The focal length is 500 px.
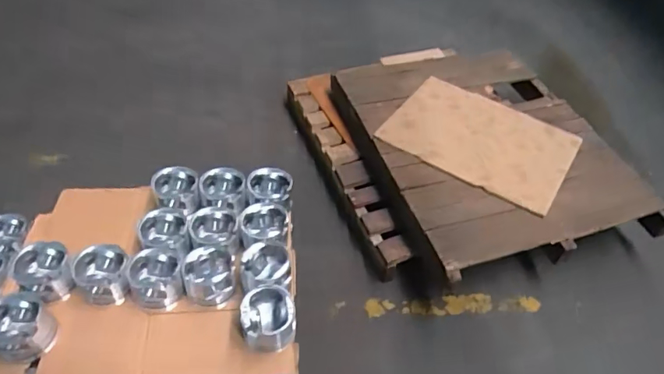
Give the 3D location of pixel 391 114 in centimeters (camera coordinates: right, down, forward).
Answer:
(22.9, -27.9, 190.5)

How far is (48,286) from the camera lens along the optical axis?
1059mm

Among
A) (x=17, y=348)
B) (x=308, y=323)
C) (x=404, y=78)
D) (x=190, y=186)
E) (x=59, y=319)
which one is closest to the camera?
(x=17, y=348)

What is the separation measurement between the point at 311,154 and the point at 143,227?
90.1cm

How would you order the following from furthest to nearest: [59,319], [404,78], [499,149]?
[404,78] > [499,149] > [59,319]

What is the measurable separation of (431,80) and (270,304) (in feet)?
4.20

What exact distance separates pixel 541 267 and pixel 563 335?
0.23 m

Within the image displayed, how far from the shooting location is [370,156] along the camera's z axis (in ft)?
5.90

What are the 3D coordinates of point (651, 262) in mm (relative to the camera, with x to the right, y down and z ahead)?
(1184, 278, 1840)

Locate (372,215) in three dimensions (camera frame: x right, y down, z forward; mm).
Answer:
(136, 96, 1680)

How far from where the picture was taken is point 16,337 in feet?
3.13

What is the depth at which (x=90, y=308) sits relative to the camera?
109.2cm

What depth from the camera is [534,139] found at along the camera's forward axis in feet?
5.91

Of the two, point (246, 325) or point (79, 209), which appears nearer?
point (246, 325)

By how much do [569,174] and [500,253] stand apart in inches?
19.59

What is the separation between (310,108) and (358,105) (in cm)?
20.9

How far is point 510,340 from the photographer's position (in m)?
1.59

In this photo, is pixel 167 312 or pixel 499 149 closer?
pixel 167 312

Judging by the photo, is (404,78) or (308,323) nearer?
(308,323)

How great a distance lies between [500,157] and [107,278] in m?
1.27

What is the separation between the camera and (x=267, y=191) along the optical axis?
4.342ft

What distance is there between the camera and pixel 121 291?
1.08 metres

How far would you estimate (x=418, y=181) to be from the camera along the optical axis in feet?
5.38
